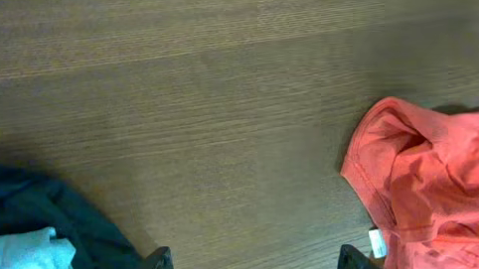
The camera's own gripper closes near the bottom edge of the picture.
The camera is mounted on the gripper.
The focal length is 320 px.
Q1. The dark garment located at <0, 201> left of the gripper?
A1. yes

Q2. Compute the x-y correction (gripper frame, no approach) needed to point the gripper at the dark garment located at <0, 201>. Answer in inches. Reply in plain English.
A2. Move 8.7 inches left and 3.5 inches down.

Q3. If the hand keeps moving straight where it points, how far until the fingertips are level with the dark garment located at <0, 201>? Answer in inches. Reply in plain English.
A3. Around 6.1 inches forward.

